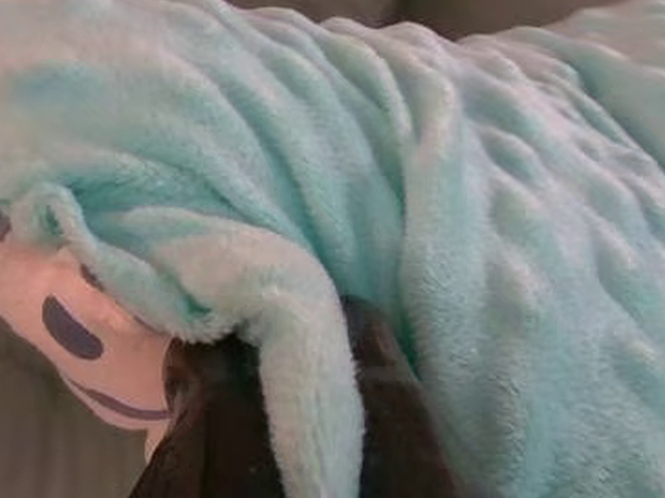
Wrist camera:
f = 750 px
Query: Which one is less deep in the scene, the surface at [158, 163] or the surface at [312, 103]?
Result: The surface at [158, 163]
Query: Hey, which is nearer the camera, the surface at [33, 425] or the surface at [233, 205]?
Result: The surface at [233, 205]
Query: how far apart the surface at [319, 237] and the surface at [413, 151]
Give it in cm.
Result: ~2.7 centimeters
